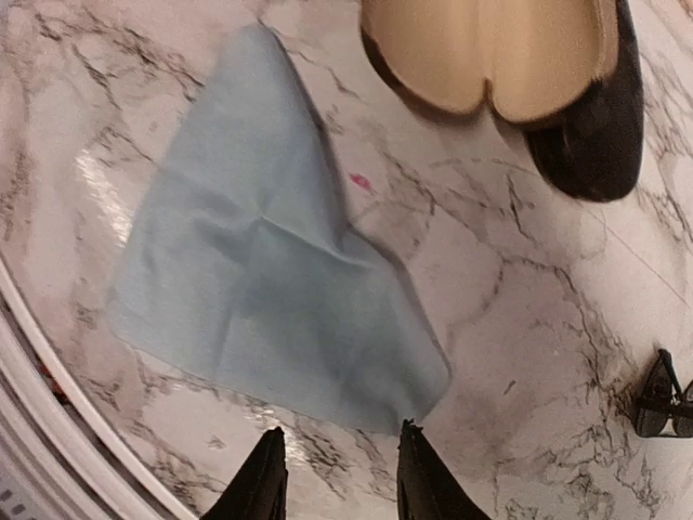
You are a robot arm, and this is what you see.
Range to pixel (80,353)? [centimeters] Approx. 12.7 cm.
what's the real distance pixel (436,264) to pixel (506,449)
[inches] Approx. 4.0 in.
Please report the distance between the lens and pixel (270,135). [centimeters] Approx. 13.4 cm.
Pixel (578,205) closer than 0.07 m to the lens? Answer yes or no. No.
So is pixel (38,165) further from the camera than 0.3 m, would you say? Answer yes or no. No.
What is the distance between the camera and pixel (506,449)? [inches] Approx. 6.0 in.
